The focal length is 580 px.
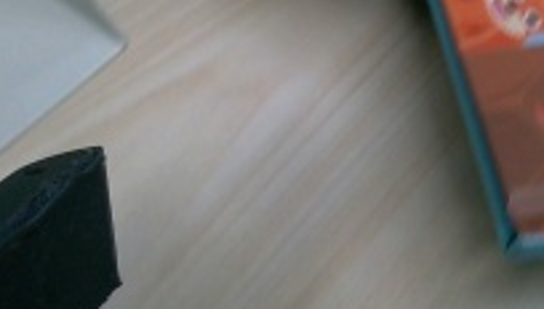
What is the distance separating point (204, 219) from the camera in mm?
147

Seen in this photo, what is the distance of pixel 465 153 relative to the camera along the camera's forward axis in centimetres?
15.5

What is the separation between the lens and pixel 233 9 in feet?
0.59

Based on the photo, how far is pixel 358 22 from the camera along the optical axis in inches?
7.04

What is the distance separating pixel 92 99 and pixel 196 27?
0.122 feet

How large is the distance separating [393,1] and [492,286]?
0.10 metres

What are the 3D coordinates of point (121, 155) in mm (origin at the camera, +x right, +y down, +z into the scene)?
(-38, 0, 156)

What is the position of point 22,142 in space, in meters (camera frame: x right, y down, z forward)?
(-0.064, -0.003, 0.157)

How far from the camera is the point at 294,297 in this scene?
13.7 cm

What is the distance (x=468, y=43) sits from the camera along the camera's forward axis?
133 mm

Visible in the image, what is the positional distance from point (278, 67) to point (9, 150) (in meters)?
0.07

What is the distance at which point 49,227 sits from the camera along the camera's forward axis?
2.82 inches

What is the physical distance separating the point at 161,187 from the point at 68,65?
0.158ft

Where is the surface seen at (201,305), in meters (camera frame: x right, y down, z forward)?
(-0.016, 0.034, 0.136)

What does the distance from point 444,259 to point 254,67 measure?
0.08 m

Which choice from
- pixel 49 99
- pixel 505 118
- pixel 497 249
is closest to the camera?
pixel 505 118

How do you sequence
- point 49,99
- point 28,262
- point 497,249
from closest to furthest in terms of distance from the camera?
1. point 28,262
2. point 497,249
3. point 49,99

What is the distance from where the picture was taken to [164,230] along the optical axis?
0.14m

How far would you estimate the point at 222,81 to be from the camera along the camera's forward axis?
0.550 ft

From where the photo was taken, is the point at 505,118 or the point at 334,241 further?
the point at 334,241

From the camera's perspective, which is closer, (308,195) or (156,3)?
(308,195)

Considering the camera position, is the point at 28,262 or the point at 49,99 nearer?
the point at 28,262

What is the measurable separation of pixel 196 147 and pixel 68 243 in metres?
0.08
